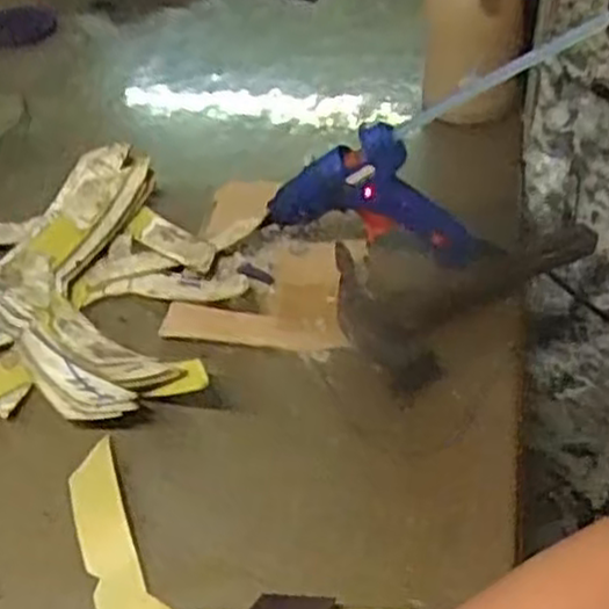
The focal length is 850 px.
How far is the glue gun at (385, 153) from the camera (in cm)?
51.6
